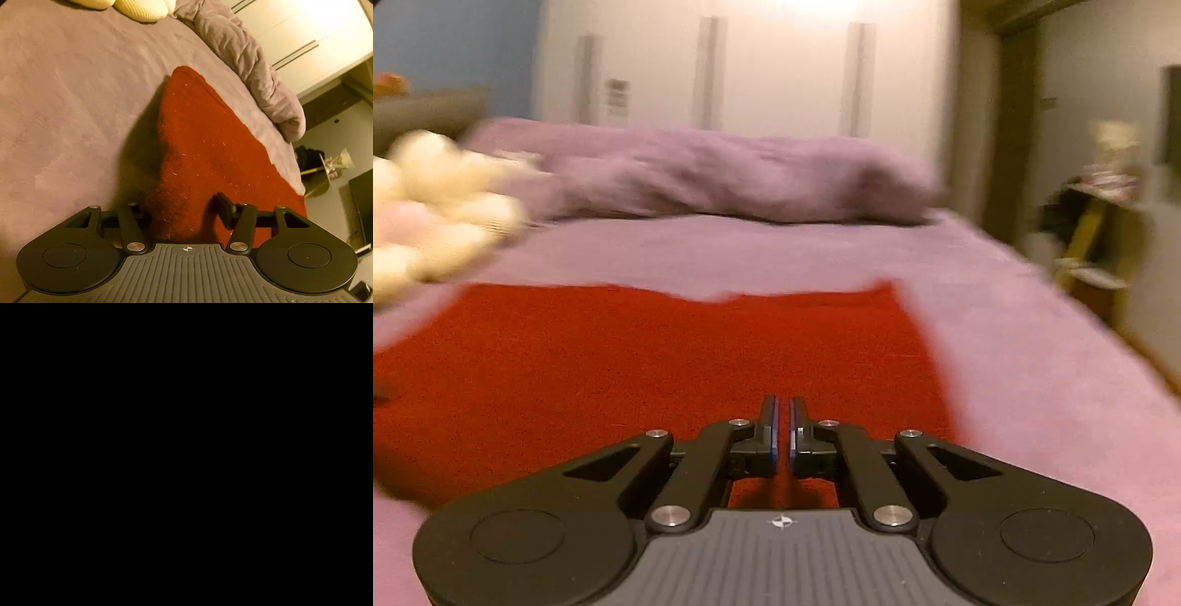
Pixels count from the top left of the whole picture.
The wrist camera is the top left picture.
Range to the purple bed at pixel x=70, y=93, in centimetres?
13.4 centimetres

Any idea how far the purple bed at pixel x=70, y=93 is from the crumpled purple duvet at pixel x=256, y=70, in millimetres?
746 millimetres

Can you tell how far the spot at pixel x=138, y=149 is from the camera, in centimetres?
17.2 centimetres

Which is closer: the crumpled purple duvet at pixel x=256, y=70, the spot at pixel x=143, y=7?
the spot at pixel x=143, y=7

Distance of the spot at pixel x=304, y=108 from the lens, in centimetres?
304.9 centimetres

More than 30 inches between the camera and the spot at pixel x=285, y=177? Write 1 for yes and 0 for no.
0

